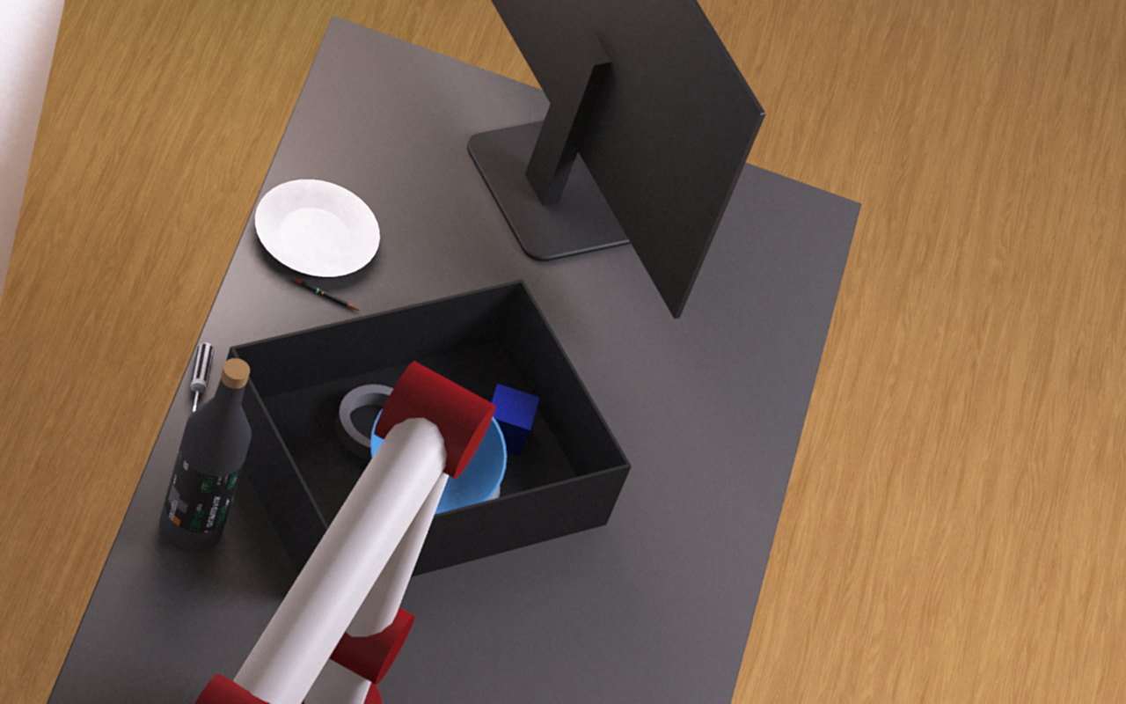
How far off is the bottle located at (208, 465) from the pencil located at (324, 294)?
48 cm
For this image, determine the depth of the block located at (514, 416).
469 cm
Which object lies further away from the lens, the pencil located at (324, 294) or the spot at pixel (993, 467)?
The spot at pixel (993, 467)
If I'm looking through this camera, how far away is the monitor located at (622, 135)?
482 cm
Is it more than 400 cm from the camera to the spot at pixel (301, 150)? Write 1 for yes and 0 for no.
1
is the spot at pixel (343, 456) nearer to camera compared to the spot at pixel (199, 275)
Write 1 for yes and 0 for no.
1
